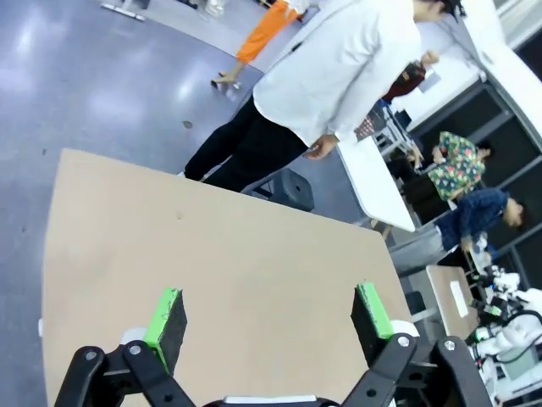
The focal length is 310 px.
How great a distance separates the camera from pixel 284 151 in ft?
3.666

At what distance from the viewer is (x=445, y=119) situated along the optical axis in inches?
178.76

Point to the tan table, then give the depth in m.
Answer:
(212, 253), 0.619 m

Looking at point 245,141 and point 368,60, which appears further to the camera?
point 245,141

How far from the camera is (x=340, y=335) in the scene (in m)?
0.752

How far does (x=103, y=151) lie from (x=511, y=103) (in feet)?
17.377

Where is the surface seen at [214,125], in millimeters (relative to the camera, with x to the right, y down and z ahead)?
(-448, -675, 2405)

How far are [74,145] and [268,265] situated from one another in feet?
4.527

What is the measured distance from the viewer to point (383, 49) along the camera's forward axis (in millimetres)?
782

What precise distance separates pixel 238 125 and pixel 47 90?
1284 millimetres

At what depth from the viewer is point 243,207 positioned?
755 mm

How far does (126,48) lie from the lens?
2110 mm

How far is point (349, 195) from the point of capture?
347.2 cm

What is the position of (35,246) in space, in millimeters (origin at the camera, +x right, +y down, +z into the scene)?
(-1020, 164, 1054)

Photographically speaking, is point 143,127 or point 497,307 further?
point 143,127

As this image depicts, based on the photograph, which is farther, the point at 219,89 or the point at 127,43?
the point at 219,89

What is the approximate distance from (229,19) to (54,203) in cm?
443.7

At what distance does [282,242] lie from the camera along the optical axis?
2.585ft
